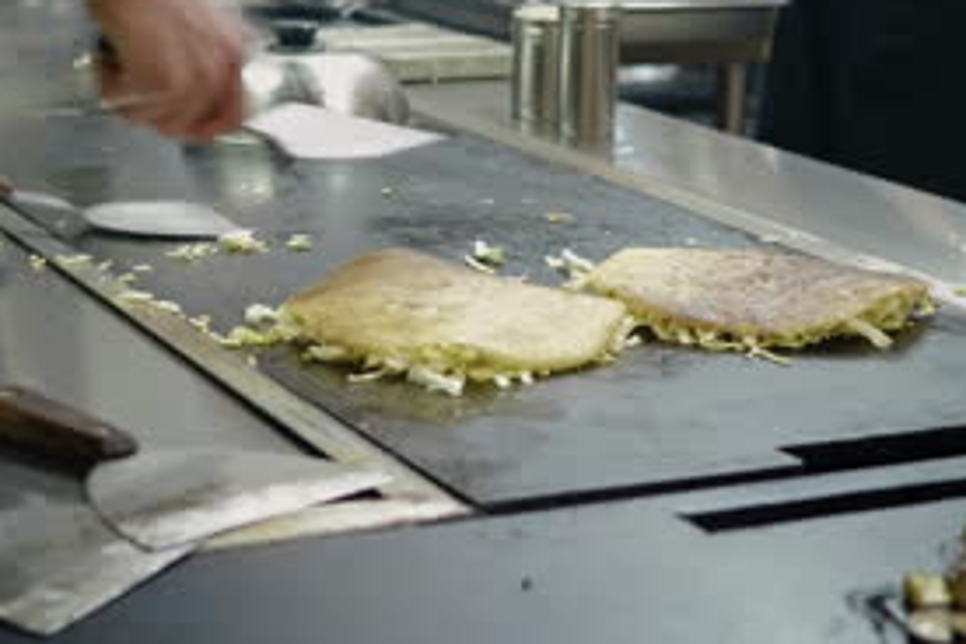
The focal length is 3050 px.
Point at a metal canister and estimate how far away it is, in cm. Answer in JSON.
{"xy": [589, 75], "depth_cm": 278.9}
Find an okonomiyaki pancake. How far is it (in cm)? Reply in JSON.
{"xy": [757, 299], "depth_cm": 202.8}
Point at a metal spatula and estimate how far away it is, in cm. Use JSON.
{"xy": [166, 474], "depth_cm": 167.1}
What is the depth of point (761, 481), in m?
1.72
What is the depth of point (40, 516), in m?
1.62
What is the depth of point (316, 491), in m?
1.66
